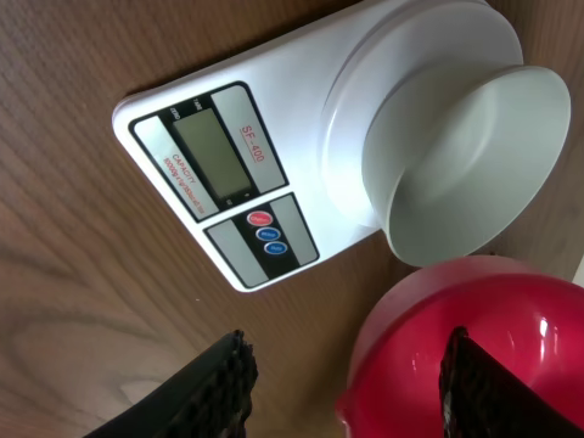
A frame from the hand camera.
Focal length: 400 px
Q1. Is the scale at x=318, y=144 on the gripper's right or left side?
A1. Left

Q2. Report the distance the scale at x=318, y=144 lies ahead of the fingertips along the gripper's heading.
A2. 13.8 cm

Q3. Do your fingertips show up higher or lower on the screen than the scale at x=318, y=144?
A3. Lower

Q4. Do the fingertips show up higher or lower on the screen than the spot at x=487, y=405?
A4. Higher

